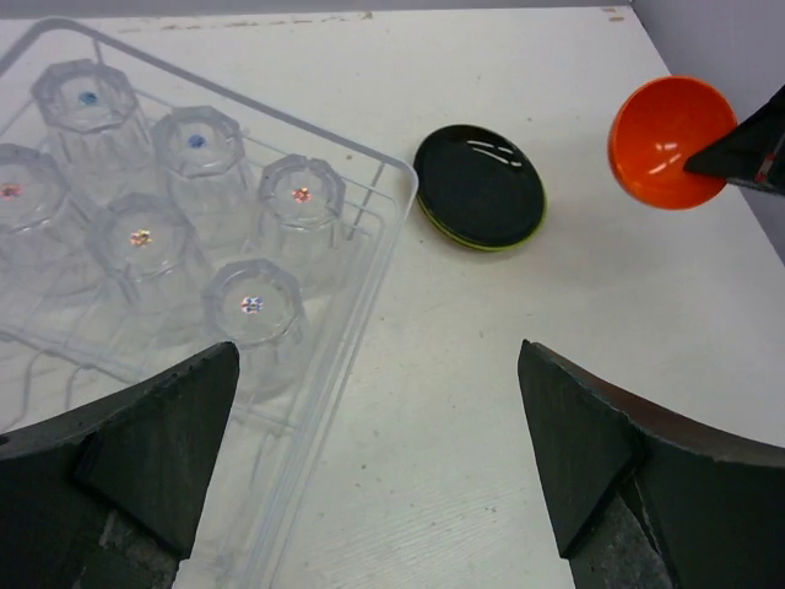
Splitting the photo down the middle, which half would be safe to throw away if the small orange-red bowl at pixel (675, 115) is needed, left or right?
left
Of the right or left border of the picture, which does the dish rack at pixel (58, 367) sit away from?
right
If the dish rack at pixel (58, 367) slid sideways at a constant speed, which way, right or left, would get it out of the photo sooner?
left
